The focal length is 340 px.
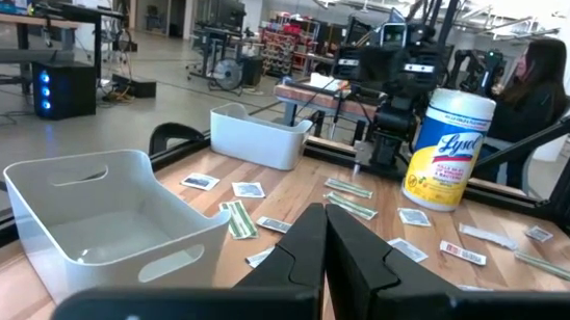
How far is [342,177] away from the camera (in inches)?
27.24

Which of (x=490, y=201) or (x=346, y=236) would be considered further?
(x=490, y=201)

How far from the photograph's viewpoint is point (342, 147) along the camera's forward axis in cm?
84.2

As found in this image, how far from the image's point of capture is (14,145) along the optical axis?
248.2 centimetres

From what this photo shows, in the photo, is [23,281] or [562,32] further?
[562,32]

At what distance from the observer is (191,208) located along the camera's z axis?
0.381m

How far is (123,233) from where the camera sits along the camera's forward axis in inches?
15.14

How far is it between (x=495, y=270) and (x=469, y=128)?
23.4 cm

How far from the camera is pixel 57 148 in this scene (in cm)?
256.8

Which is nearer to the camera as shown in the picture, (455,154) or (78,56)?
(455,154)

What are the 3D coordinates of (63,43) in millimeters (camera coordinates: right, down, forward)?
(-2184, -1157, 3414)

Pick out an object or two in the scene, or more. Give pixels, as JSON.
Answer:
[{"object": "seated person", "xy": [530, 74]}]

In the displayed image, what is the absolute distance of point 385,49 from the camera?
0.519 m

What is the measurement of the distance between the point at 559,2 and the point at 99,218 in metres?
4.873

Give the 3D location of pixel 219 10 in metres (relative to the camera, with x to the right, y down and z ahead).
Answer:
(-0.849, -1.959, 4.486)

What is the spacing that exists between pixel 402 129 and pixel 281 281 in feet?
2.234

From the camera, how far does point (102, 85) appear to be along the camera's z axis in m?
3.739

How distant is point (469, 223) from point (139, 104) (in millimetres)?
3982
